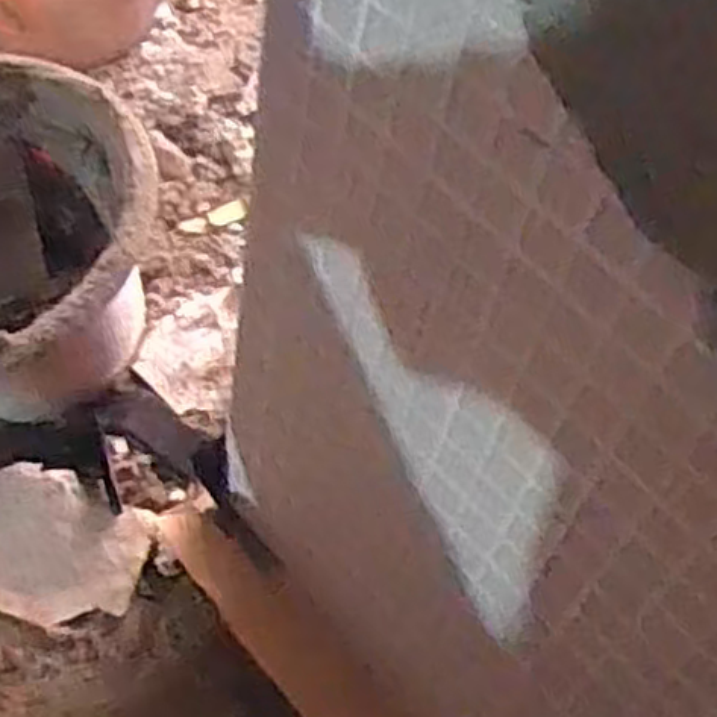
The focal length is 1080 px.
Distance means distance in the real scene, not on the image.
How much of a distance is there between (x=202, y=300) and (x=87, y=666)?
0.28 m

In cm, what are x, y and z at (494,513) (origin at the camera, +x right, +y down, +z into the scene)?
(6.3, 7.1, 49.2)

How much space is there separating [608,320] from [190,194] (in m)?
0.56

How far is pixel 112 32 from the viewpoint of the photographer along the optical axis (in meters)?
0.96

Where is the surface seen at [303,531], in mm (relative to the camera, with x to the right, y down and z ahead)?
(-35, 110, 682)

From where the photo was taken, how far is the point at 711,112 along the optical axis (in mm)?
322

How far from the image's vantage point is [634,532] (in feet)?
1.38

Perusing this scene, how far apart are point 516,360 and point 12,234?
1.628 feet

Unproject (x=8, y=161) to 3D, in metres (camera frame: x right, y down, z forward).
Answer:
(-0.248, -0.138, 0.783)

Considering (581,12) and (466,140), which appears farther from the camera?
(466,140)

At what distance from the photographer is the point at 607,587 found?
448mm

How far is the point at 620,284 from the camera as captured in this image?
14.72 inches

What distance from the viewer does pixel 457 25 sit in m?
0.38

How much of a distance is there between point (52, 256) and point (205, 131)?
195 mm

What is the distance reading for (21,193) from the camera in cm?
79.3

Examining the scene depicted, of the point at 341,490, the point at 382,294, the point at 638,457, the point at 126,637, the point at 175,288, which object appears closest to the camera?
the point at 638,457

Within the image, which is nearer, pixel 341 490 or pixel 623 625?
pixel 623 625

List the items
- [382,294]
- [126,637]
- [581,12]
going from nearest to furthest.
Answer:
[581,12] < [382,294] < [126,637]

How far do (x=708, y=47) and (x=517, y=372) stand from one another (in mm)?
157

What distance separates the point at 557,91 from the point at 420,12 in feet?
0.20

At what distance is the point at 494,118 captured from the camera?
15.21 inches

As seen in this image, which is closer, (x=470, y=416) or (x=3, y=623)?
(x=470, y=416)

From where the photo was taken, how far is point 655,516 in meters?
0.41
